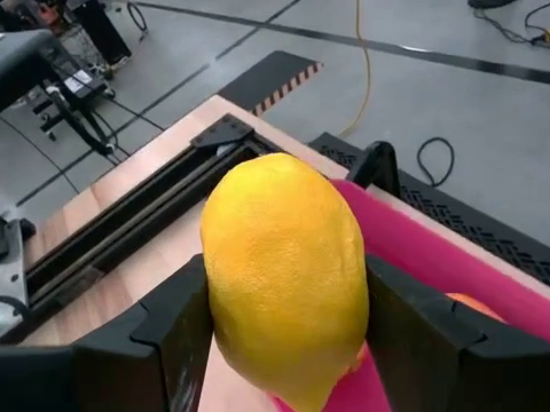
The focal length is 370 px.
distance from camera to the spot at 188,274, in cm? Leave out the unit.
8.9
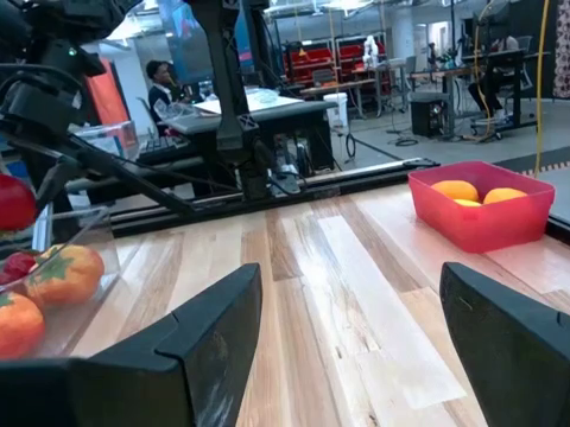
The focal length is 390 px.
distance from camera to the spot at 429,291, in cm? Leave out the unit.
40.9
